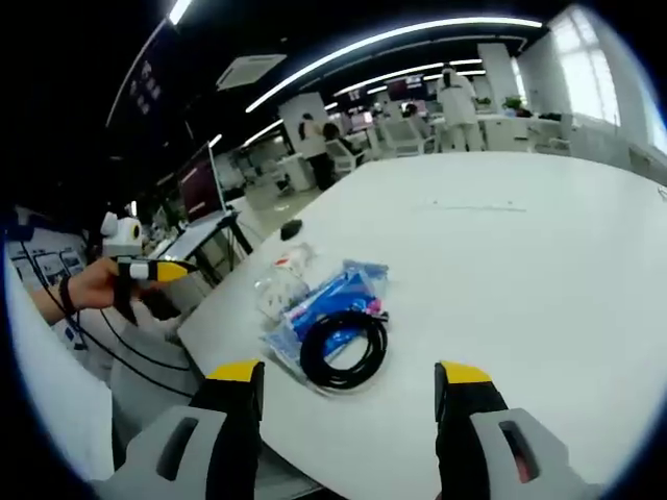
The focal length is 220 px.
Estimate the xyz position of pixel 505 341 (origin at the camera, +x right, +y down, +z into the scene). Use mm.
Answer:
(195, 97, 198)

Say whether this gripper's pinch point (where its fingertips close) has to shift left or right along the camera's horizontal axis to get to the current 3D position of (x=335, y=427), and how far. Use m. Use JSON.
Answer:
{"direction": "left", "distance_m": 0.020}

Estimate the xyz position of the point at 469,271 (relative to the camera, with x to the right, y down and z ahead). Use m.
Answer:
(0.201, 0.018, 0.310)

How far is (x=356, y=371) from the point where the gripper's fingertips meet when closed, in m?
0.136

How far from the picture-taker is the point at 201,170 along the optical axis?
571 millimetres

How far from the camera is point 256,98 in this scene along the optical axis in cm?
358.7

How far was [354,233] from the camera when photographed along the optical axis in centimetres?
53.3

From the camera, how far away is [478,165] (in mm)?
669

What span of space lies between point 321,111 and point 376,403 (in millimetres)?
4855

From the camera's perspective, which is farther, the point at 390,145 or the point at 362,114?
the point at 362,114

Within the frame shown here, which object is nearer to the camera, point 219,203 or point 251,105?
point 219,203

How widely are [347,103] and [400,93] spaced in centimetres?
95.5

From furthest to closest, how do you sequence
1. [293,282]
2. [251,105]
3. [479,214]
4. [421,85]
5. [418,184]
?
[251,105] → [421,85] → [418,184] → [479,214] → [293,282]

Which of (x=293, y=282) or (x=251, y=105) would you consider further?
(x=251, y=105)

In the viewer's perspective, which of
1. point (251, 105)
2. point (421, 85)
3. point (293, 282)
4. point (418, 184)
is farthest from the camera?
point (251, 105)

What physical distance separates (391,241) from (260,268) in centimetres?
34.8

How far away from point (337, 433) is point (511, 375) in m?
0.202

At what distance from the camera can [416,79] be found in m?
2.309

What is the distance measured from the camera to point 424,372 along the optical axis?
8.52 inches

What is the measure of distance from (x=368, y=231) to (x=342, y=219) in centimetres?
13.5

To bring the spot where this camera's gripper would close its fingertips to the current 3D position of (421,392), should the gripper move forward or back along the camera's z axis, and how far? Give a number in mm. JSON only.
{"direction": "forward", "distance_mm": 71}

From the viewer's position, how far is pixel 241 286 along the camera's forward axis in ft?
1.711

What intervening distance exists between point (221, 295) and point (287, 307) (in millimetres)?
300

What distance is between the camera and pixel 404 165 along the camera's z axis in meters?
0.919

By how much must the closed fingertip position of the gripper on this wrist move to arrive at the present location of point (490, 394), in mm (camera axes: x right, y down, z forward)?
(47, -2, -67)

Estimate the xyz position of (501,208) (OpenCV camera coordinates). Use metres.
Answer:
(0.368, -0.119, 0.405)

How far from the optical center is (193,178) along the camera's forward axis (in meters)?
0.615
